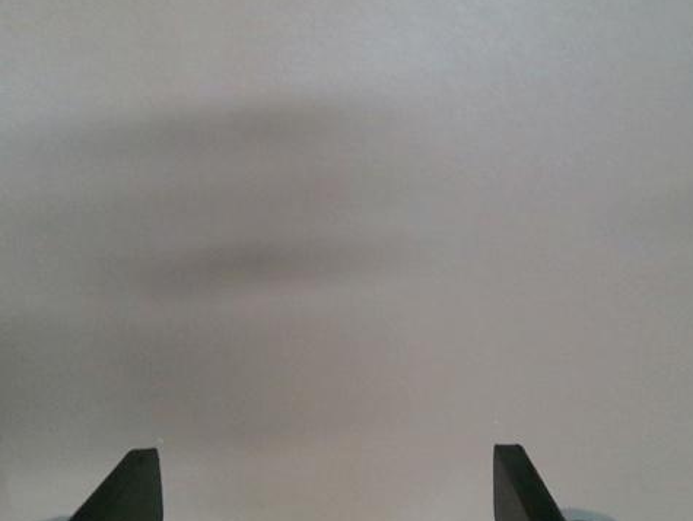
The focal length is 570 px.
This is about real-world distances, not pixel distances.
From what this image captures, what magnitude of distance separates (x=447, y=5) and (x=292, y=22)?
113mm

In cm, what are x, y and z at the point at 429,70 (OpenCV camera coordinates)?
(6.3, -14.2, 41.9)

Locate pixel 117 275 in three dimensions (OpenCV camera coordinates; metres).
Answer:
(-0.189, 0.012, 0.471)

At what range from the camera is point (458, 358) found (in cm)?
49.3

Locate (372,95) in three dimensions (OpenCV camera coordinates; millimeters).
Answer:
(20, -125, 425)

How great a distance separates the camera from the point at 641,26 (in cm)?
40.7

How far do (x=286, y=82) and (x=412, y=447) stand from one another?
339mm

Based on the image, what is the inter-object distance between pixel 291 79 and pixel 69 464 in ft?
1.32

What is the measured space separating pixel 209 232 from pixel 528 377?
303mm

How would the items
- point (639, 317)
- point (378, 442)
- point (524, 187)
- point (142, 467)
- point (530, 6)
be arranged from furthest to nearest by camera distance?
1. point (378, 442)
2. point (639, 317)
3. point (524, 187)
4. point (530, 6)
5. point (142, 467)

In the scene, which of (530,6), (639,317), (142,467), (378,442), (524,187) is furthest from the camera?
(378,442)

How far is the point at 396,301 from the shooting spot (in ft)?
1.56

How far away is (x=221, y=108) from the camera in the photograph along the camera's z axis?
42.9 centimetres

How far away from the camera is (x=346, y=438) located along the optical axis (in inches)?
20.45

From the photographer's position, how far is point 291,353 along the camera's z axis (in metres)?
0.49

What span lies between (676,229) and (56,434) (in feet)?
1.87

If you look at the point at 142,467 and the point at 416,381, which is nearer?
the point at 142,467

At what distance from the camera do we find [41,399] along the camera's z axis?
1.665 feet

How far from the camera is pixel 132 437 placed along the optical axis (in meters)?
0.52

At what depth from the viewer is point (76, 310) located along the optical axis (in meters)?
0.48

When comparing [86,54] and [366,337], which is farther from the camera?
[366,337]

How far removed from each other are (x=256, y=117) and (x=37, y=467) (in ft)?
1.26

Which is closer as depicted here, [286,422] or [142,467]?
[142,467]
